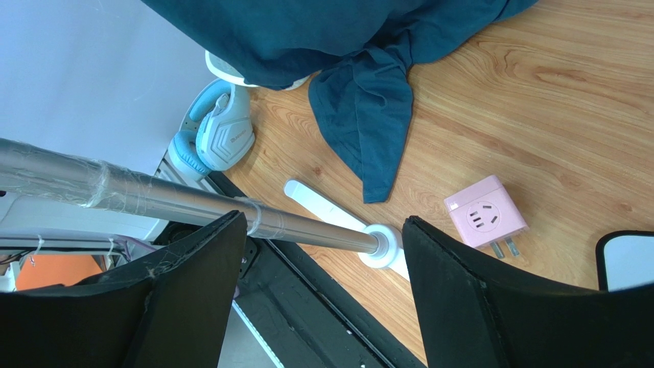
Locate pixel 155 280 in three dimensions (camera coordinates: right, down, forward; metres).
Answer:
(-0.038, 0.022, 0.075)

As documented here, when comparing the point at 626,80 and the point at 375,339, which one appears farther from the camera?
the point at 375,339

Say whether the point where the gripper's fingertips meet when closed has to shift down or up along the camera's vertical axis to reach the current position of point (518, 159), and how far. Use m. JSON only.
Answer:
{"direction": "up", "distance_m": 0.044}

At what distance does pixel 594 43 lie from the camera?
13.78 inches

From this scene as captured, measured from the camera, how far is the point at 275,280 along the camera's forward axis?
0.537 meters

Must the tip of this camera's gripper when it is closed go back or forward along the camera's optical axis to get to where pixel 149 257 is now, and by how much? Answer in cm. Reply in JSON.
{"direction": "back", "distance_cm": 5.5}

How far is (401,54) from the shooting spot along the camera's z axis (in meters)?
0.444

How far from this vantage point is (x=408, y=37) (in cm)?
44.1

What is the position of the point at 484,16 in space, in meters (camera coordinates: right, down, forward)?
(0.191, -0.197, 0.387)

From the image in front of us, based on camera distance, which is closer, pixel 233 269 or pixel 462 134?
pixel 233 269

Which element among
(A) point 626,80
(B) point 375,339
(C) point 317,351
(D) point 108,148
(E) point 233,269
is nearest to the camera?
(E) point 233,269

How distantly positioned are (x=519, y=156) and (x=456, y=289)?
1.133 feet

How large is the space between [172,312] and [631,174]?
410mm

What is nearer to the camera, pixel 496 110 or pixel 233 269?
pixel 233 269

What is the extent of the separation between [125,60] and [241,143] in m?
0.304

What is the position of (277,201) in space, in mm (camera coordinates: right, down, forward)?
(-78, 31, 569)

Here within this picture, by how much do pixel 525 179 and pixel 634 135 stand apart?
0.100 metres

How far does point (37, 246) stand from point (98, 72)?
0.394m

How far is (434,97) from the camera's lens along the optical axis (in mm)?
442

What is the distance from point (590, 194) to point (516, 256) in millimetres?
95

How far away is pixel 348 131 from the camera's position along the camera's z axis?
497mm

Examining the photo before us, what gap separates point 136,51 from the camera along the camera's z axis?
651 millimetres

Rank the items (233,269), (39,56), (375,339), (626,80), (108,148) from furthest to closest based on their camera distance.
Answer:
1. (108,148)
2. (39,56)
3. (375,339)
4. (626,80)
5. (233,269)

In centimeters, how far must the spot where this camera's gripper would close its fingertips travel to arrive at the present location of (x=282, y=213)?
11.1

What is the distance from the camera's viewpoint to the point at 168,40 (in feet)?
2.218

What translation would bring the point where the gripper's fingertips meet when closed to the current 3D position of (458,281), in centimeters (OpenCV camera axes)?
(3.6, 0.9, -6.4)

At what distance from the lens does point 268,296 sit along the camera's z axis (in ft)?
1.758
